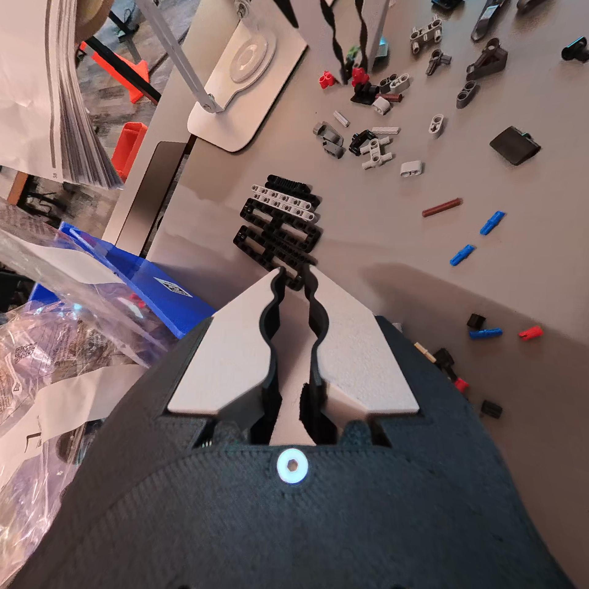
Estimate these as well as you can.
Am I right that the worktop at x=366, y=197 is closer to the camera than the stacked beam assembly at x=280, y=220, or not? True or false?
True

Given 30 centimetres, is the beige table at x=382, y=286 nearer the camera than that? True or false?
True

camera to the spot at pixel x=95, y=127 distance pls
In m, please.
3.029 metres

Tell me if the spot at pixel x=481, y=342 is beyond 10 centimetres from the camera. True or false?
True

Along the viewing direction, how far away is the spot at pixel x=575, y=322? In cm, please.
13.5 centimetres

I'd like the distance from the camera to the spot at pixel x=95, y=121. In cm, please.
308.6 centimetres

